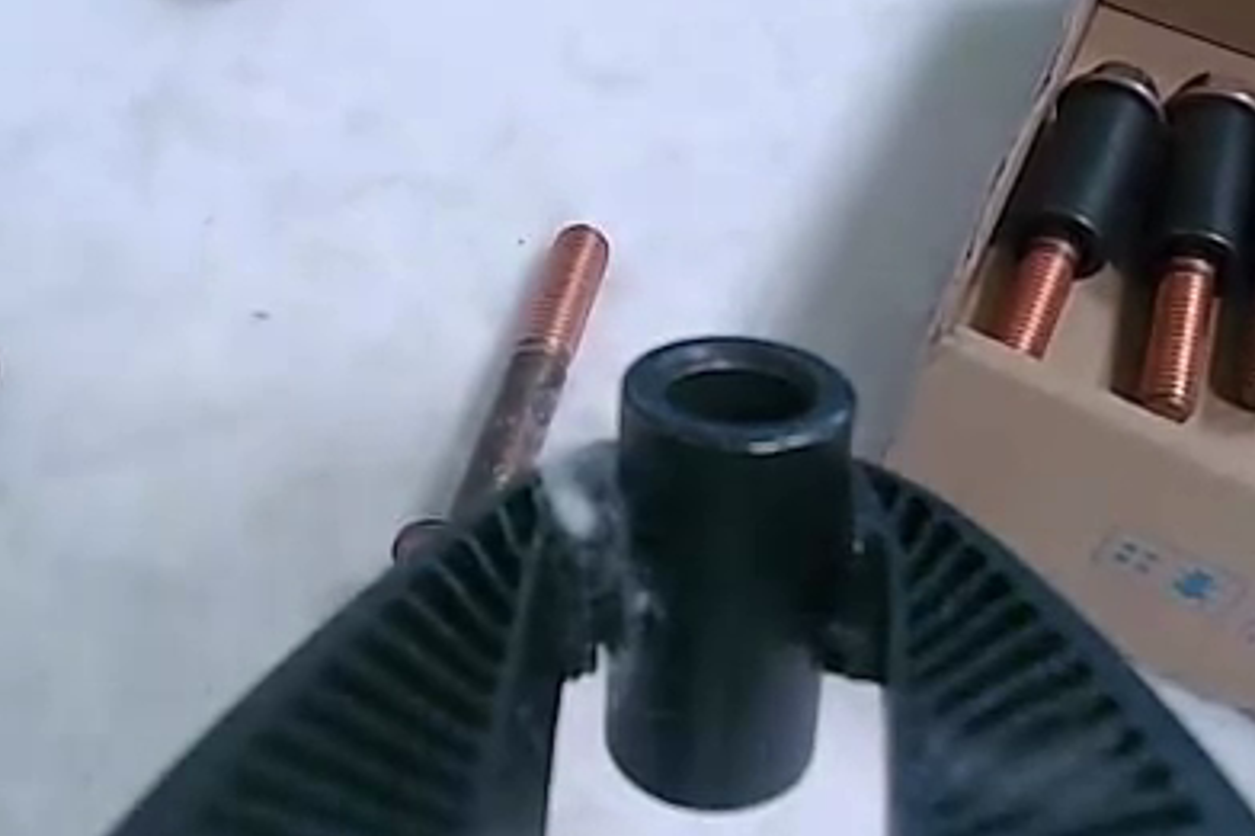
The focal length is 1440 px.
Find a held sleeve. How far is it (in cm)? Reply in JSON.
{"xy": [734, 462], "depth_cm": 11.6}
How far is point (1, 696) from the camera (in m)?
0.188
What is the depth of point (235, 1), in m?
0.266
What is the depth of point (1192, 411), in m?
0.232
